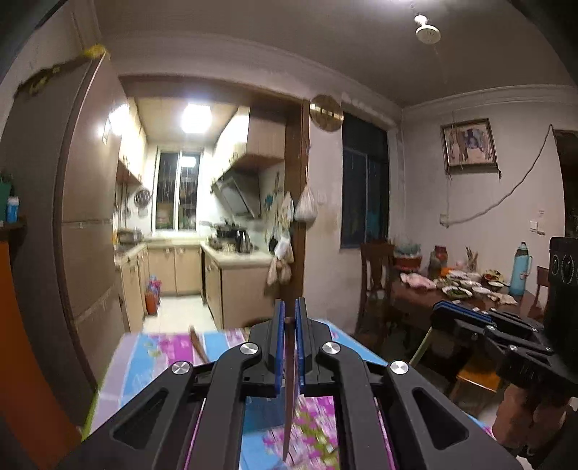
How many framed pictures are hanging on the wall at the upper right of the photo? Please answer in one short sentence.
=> There is one framed picture hanging on that wall.
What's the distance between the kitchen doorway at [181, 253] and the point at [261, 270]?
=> 1.60 m.
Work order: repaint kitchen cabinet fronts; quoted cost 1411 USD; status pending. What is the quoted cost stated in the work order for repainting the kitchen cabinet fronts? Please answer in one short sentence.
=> The quoted cost is 1411 USD.
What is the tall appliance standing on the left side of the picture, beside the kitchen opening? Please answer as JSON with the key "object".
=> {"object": "refrigerator"}
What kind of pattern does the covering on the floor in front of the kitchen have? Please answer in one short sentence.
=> It has a multicoloured patchwork pattern with blue, pink and pale areas.
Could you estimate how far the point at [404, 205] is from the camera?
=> 2.27 m.
